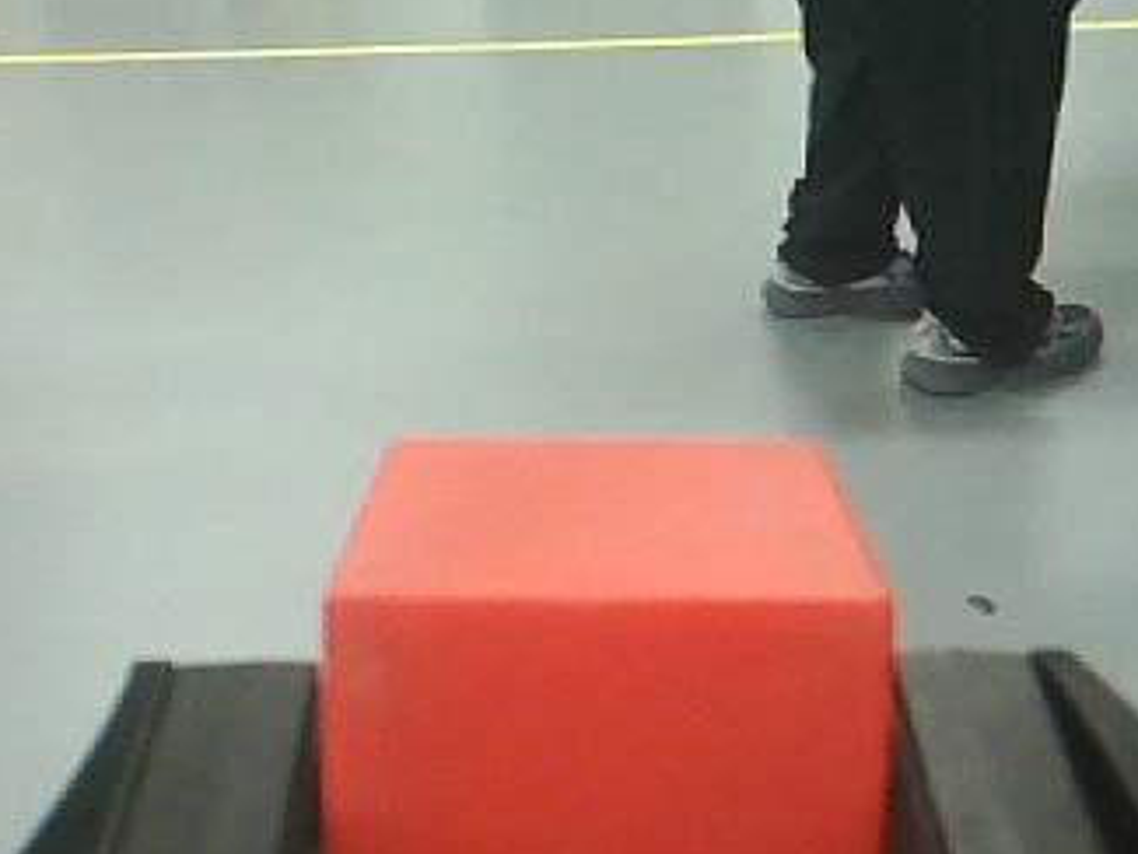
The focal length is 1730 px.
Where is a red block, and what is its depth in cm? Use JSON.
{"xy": [611, 663], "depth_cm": 9.9}
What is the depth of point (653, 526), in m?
0.11
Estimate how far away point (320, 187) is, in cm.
302.4
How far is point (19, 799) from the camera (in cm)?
162.8
